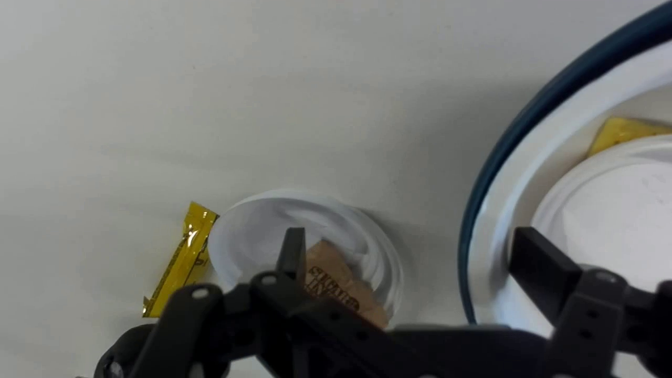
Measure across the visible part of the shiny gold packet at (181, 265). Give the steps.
Actual size: about 2.5 cm
Endpoints: (170, 260), (203, 276)
Size in the image = sqrt((203 - 170)^2 + (276 - 260)^2) = 37 px
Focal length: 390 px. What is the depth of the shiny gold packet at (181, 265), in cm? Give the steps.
Distance = focal length * actual size / size in the image = 390 * 2.5 / 37 = 26.4 cm
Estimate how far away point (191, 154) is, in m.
0.244
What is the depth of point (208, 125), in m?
0.233
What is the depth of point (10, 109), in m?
0.274
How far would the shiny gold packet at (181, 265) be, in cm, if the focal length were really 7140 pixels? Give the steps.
Distance = focal length * actual size / size in the image = 7140 * 2.5 / 37 = 482.4 cm
